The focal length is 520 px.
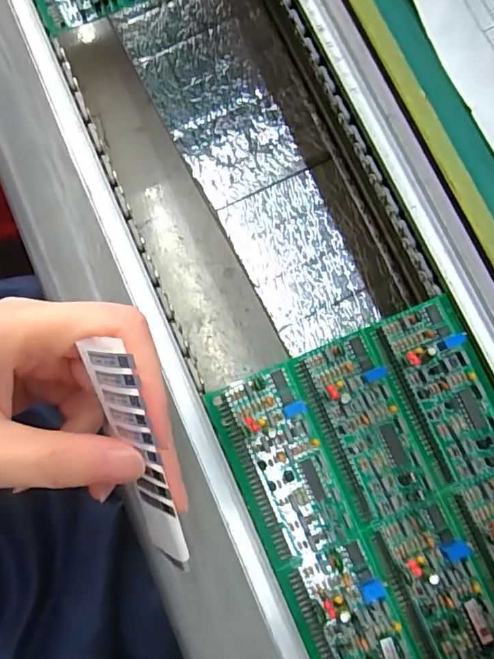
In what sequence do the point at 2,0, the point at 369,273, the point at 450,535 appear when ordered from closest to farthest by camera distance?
the point at 450,535 → the point at 2,0 → the point at 369,273

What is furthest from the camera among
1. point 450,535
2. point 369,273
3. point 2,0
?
point 369,273

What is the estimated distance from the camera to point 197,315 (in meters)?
0.354

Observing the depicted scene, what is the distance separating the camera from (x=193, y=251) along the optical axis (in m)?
0.363

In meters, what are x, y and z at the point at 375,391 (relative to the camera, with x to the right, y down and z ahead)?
(0.060, 0.029, 0.244)

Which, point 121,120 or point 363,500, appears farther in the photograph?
point 121,120

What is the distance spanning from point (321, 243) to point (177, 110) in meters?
0.143

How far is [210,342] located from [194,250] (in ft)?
0.219

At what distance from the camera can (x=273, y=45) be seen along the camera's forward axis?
0.386m

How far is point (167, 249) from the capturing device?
362mm

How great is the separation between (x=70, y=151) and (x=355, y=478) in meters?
0.207

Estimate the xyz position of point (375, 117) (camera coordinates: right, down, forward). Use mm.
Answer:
(65, -107, 260)

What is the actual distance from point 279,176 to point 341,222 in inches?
2.15

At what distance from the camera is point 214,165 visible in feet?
1.196

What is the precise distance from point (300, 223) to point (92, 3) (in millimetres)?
179

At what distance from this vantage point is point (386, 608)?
229mm

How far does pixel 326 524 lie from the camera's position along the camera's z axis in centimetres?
23.6

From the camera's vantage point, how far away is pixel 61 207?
241mm

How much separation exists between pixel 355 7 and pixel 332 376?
184 millimetres

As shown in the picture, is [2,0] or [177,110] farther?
[177,110]

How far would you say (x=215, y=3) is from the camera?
38.6 cm

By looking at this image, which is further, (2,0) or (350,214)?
(350,214)

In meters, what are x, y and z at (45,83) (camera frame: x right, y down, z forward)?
(-0.101, -0.123, 0.255)
